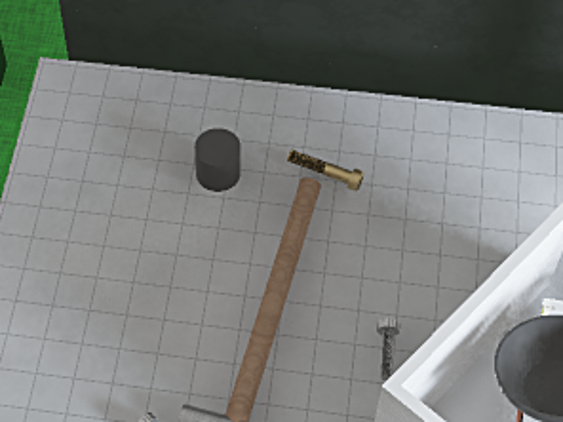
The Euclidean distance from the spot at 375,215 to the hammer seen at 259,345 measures 0.22 meters.
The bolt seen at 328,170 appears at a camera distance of 1.55 meters.
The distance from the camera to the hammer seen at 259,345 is 1.42 meters.
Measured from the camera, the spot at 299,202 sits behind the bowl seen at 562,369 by 0.20 meters.
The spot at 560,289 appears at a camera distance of 1.48 meters.
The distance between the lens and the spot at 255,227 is 1.52 meters.
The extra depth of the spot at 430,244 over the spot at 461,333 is 0.22 meters.
